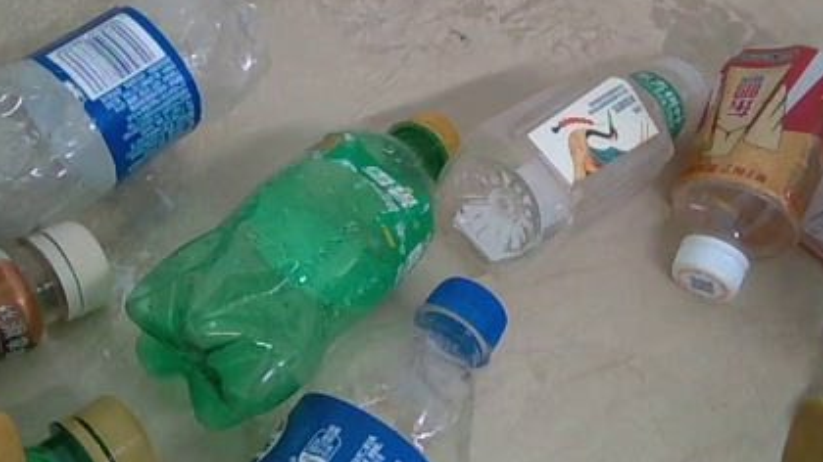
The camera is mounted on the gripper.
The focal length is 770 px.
Q: If the robot exchanged the positions of the white-labelled bottle at pixel x=55, y=126 and the green bottle at pixel x=243, y=310, would the white-labelled bottle at pixel x=55, y=126 appear on the left or right of the green bottle at pixel x=243, y=310?
A: right
Q: If the green bottle at pixel x=243, y=310 is nudged a bit to the right in the camera view, does the horizontal gap between it and the tan cap at pixel x=112, y=437 shrink?
A: no
